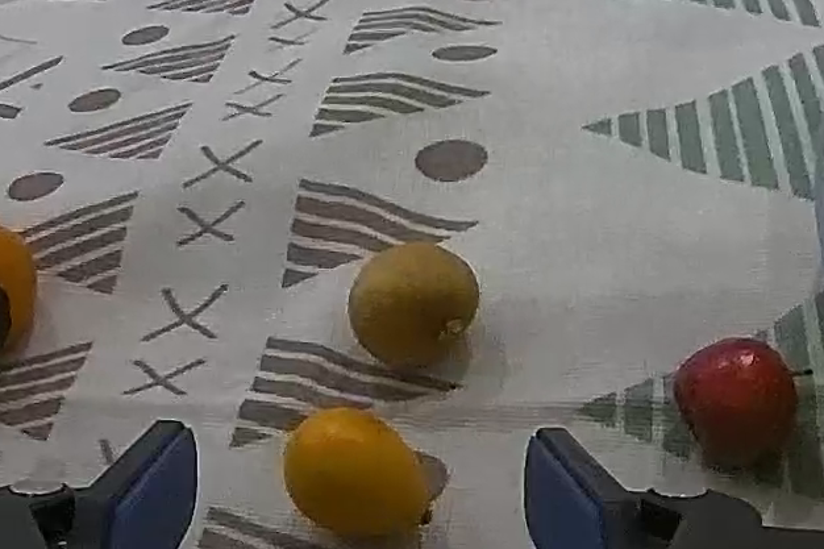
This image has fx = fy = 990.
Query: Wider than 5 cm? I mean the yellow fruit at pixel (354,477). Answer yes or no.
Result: No
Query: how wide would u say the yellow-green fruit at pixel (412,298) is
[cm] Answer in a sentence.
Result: The yellow-green fruit at pixel (412,298) has a width of 2.5 cm.
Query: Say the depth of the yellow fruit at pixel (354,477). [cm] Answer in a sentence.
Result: The yellow fruit at pixel (354,477) is at a depth of 17.3 cm.
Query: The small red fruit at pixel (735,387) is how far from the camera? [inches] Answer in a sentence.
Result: Along the camera's viewing axis, the small red fruit at pixel (735,387) is 6.5 in out.
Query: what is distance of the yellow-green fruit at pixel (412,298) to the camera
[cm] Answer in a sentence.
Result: From the viewpoint of this photo, the yellow-green fruit at pixel (412,298) is 20.2 cm away.
